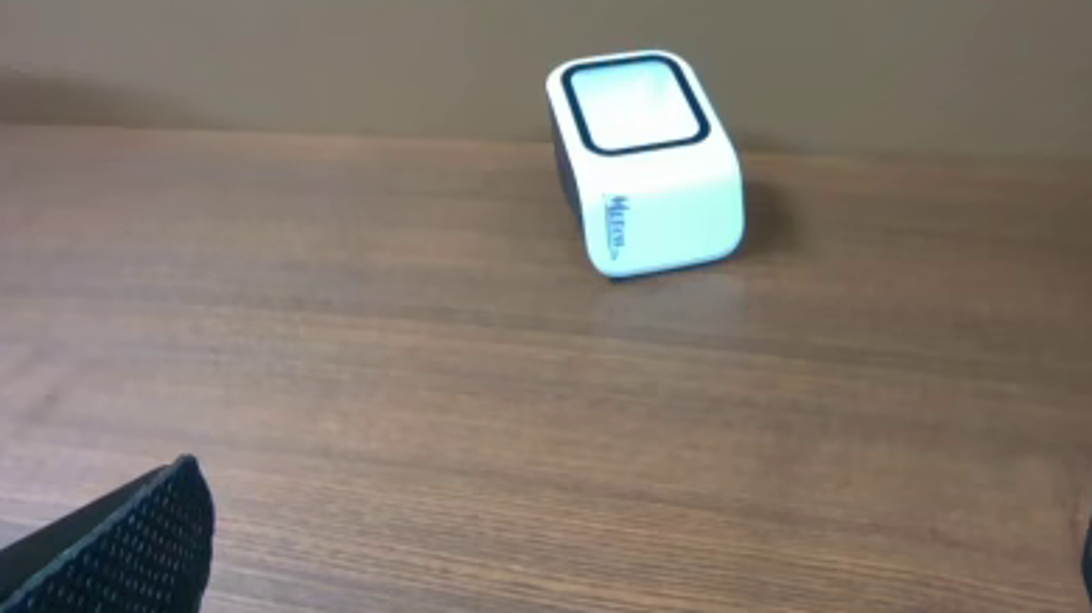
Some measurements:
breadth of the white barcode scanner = 9.4 centimeters
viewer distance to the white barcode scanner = 48.2 centimeters
